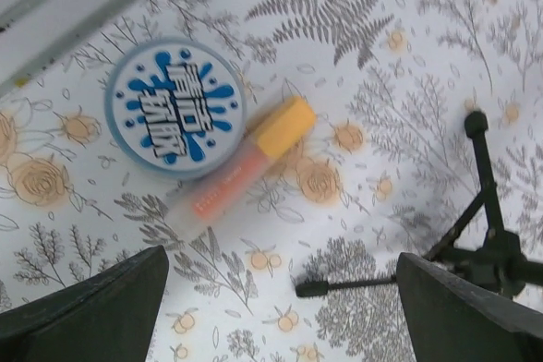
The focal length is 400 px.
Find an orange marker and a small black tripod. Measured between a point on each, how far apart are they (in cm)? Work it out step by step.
Orange marker: pixel (247, 164), depth ≈ 24.6 cm
Small black tripod: pixel (492, 253), depth ≈ 23.5 cm
Gap in the image plane ≈ 15.7 cm
Depth gap = 24.6 - 23.5 = 1.1 cm
Straight-line distance = sqrt(gap in the image plane^2 + depth gap^2) = sqrt(15.7^2 + 1.1^2) = 15.7 cm
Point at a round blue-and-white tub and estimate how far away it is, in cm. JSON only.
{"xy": [174, 108], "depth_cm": 18.1}
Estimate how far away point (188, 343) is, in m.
0.25
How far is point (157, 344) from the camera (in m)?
0.25
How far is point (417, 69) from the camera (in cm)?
29.5
